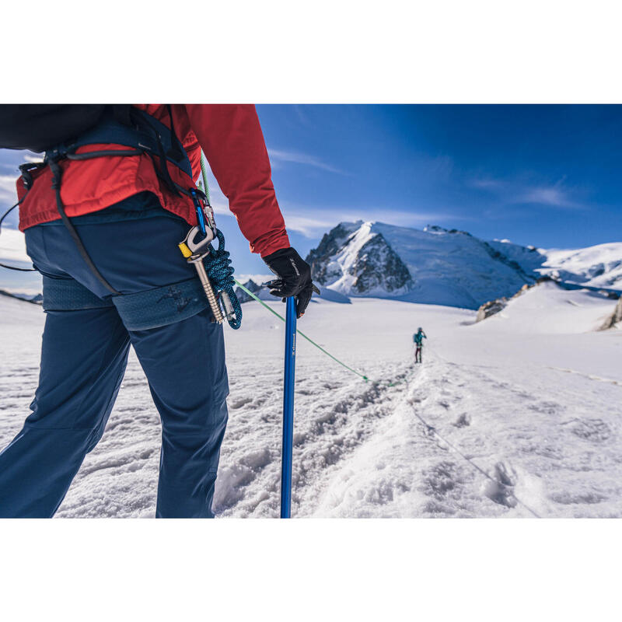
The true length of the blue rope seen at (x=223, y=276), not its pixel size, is 23.6 centimetres.
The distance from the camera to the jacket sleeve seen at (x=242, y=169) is 83.4 centimetres.
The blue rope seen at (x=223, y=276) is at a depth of 86.7 centimetres.
